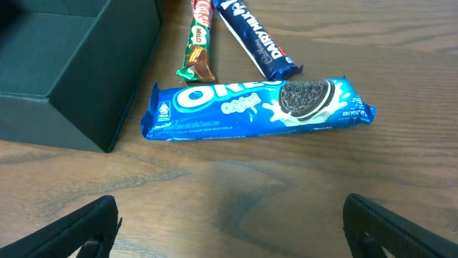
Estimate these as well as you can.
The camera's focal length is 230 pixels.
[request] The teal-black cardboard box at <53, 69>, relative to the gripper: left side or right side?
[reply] Left.
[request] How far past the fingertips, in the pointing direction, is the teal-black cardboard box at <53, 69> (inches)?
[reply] Approx. 7.0 in.
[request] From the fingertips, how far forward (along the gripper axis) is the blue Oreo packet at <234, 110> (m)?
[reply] Approx. 0.101 m.
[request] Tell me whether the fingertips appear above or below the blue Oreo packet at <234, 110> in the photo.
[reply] Below.
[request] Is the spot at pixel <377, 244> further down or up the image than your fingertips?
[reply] Down.
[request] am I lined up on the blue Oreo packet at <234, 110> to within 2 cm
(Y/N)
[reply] Y.
